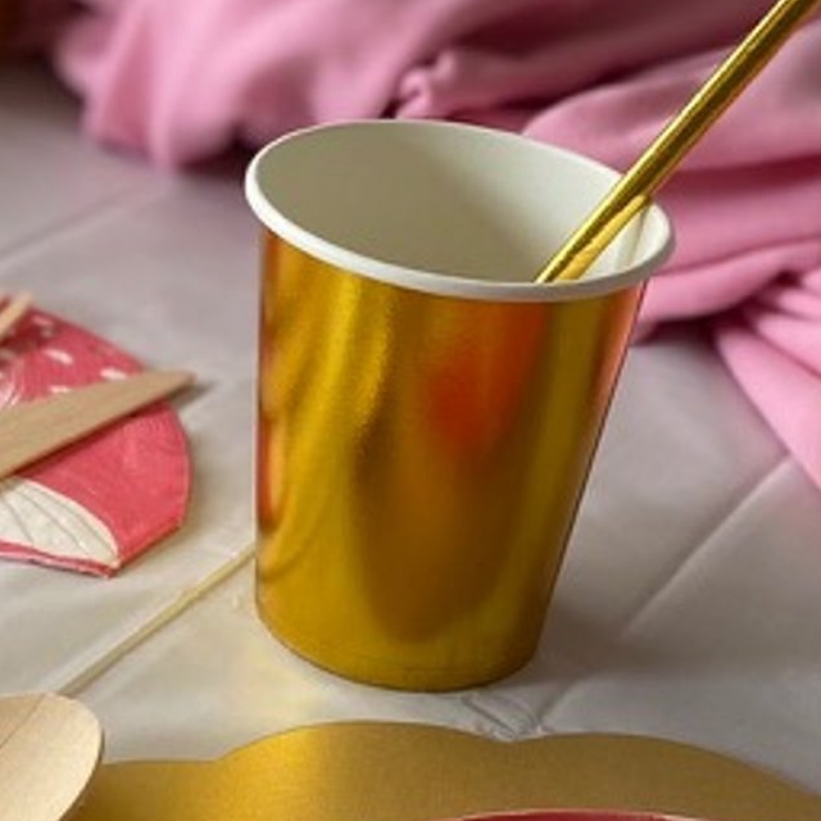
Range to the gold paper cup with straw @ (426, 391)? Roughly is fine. Roughly 635 mm.
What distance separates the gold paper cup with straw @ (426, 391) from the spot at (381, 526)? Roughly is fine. Estimated: 26 mm.
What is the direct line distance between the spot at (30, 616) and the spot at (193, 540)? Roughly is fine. I'd say 44 mm.
